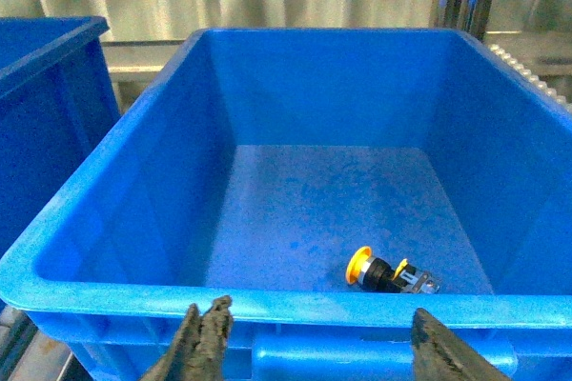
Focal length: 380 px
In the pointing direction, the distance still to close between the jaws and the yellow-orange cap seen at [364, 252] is 229 mm.
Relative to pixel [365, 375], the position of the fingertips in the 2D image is higher.
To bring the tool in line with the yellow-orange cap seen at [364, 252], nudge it right.
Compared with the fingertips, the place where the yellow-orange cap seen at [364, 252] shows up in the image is higher.
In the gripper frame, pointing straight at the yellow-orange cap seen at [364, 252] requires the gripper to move down.
